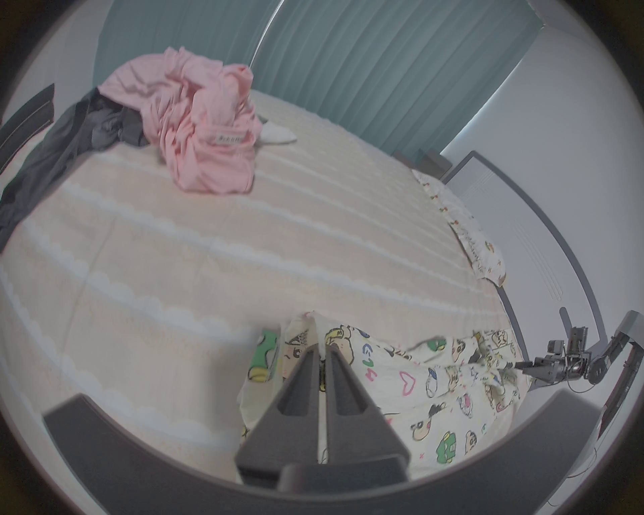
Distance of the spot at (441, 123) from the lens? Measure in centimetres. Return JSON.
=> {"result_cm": 105.9}
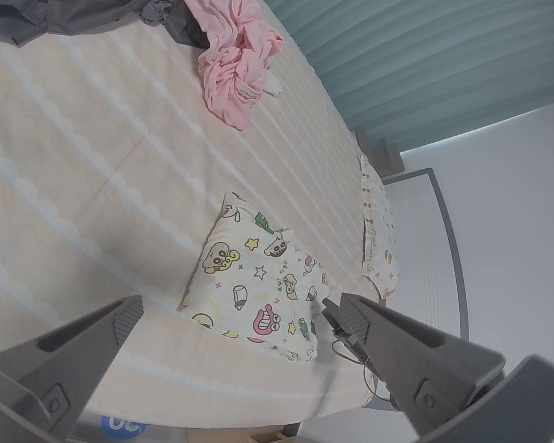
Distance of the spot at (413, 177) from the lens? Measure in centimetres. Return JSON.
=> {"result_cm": 145.6}
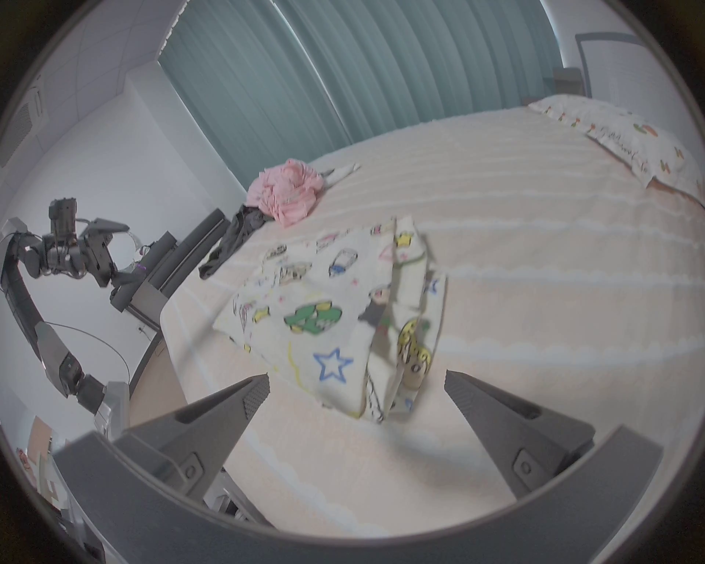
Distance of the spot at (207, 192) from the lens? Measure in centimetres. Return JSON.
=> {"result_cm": 180.1}
